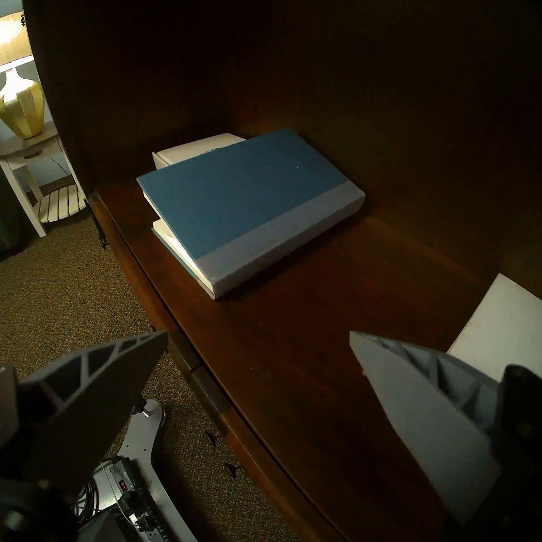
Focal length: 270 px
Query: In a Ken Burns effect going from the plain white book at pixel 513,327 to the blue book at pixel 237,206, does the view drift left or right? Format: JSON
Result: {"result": "left"}
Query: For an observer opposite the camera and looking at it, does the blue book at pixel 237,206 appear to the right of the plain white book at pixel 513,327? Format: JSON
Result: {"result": "yes"}
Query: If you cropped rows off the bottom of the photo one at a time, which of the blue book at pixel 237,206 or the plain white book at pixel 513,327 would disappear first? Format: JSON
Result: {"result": "the plain white book"}
